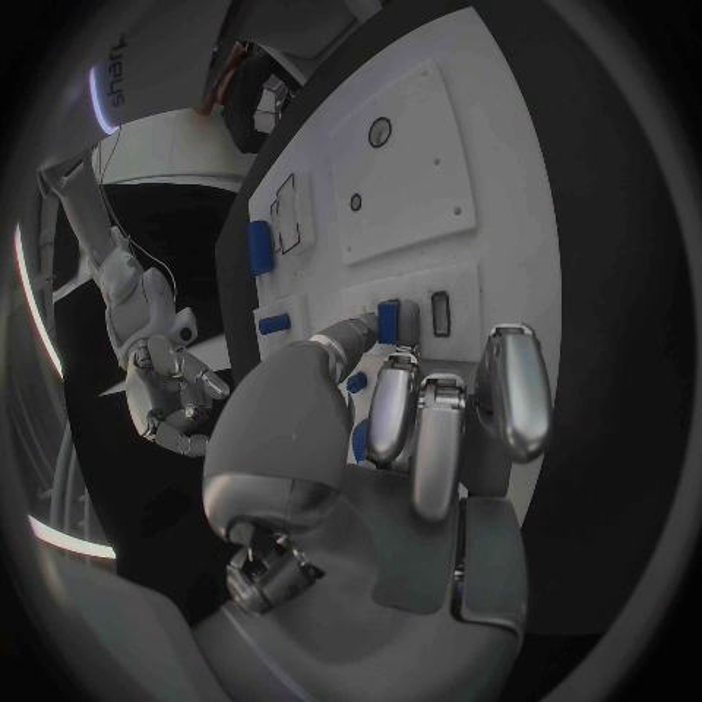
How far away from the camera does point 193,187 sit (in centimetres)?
95.1

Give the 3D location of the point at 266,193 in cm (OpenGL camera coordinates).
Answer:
(-13.0, 18.9, -24.6)

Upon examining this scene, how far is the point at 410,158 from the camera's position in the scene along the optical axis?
0.106m

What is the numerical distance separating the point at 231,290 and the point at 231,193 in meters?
1.295

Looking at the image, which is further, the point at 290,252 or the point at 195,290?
the point at 195,290

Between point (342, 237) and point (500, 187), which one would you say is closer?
point (500, 187)

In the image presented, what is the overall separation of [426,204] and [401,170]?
2.8cm

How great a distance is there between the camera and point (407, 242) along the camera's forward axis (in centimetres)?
12.3

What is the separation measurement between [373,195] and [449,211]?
0.192 ft

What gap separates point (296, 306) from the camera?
220 mm

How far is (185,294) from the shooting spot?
1.045 m

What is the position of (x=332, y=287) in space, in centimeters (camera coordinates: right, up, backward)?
(-2.1, 5.0, -18.9)

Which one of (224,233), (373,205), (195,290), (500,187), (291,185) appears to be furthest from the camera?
(195,290)

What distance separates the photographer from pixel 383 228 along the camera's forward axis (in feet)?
0.432

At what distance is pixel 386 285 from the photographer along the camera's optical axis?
5.52 inches

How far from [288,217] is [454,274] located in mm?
174

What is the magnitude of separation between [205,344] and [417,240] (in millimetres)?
1561

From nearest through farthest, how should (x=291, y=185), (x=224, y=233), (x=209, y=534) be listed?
1. (x=291, y=185)
2. (x=224, y=233)
3. (x=209, y=534)

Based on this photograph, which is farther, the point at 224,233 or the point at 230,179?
the point at 230,179

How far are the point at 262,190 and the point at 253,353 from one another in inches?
10.29

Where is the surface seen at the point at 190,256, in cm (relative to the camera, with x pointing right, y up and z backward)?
(-111.7, 52.0, -103.8)

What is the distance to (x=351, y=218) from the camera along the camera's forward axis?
148 mm

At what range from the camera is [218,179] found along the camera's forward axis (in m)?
1.088
